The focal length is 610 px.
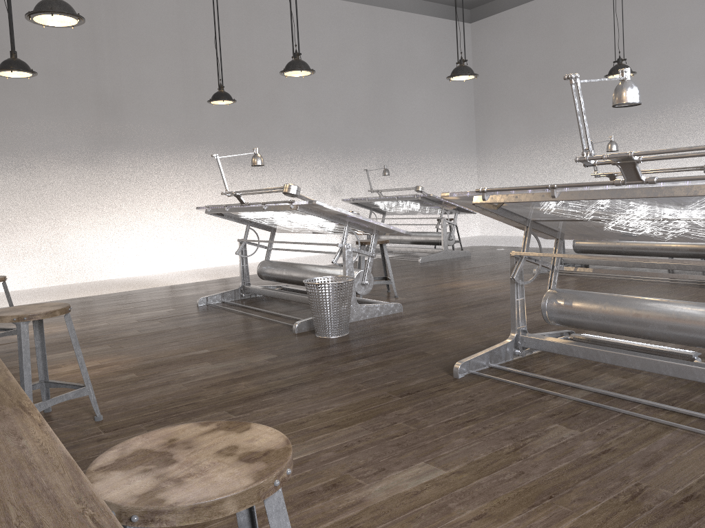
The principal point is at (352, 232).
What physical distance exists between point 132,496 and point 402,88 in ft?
36.3

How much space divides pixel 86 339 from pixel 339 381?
2.30 meters

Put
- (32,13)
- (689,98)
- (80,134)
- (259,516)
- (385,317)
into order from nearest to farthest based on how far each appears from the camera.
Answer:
1. (259,516)
2. (32,13)
3. (385,317)
4. (80,134)
5. (689,98)

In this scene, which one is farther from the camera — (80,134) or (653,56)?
(653,56)

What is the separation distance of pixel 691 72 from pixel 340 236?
6.01m

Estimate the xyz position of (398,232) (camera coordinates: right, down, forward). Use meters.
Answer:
(0.35, 0.00, 4.60)

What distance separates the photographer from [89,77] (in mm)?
8137

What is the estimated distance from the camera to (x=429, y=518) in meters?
1.70

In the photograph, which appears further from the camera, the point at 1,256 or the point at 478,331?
the point at 1,256

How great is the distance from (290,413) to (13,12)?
7275mm

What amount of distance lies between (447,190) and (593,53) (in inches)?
141

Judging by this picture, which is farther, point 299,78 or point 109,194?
point 299,78

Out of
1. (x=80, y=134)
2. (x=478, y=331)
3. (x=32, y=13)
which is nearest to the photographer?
(x=32, y=13)

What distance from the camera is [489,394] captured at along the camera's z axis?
272cm

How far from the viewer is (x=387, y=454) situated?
215cm

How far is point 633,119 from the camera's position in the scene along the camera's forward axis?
9894 millimetres

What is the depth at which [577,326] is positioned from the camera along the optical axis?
311 centimetres

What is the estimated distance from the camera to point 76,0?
26.3 feet

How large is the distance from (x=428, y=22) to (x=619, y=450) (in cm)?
1085

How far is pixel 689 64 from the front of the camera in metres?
9.14

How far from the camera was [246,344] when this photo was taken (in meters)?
3.95

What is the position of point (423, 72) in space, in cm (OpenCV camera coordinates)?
(137, -307, 1172)

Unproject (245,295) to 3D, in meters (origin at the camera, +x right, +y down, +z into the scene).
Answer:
(-1.02, 0.61, 5.84)
